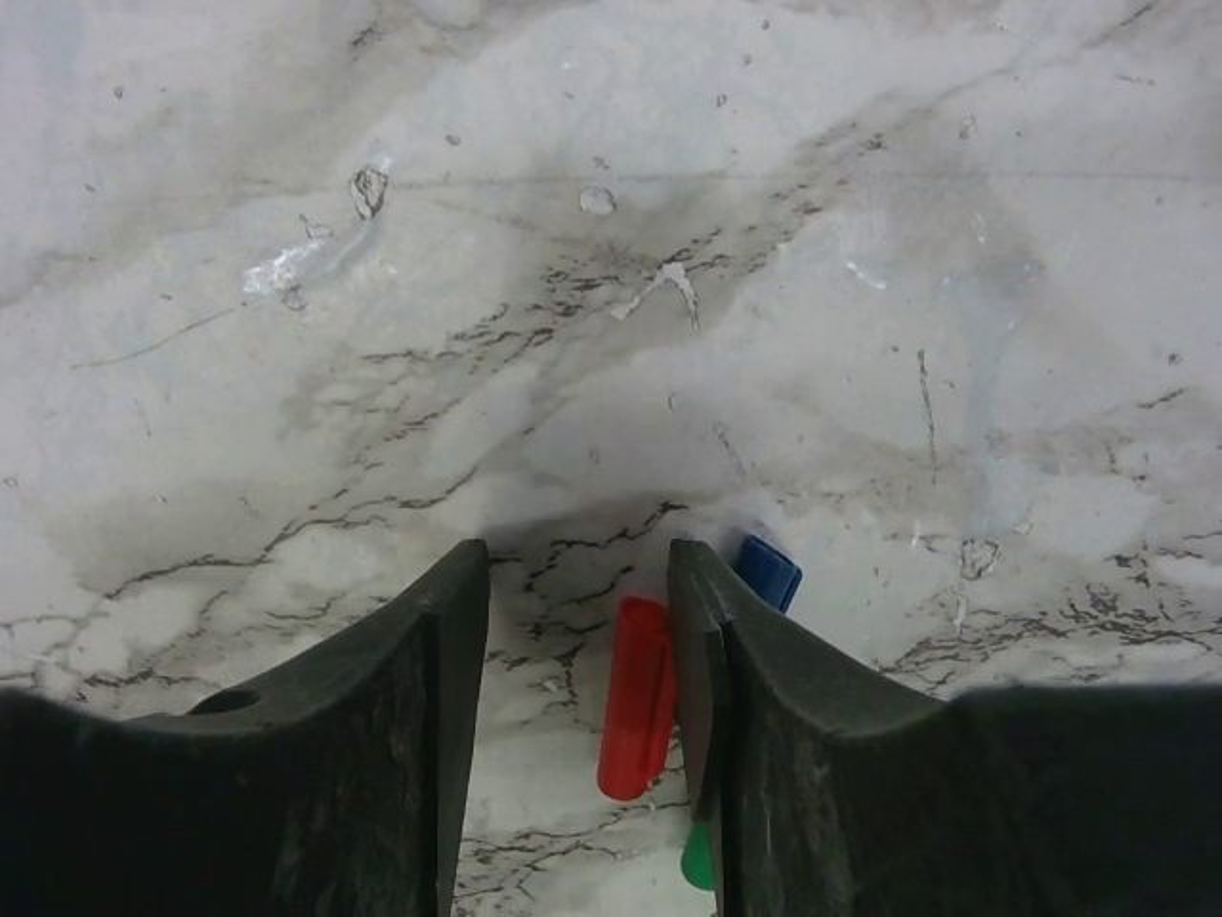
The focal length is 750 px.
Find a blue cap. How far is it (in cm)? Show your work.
Location: (774, 577)
Opposite edges: (739, 552), (794, 593)
Size in pixels = sqrt((794 - 739)**2 + (593 - 552)**2) = 69 px
Physical size ~ 1.4 cm
Distance from the camera = focal length * physical size / size in pixels = 750 * 1.4 / 69 = 15.2 cm
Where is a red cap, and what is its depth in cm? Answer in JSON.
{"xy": [638, 717], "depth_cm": 15.4}
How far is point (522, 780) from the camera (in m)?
0.17
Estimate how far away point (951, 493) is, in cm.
14.7
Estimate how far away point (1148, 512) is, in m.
0.15
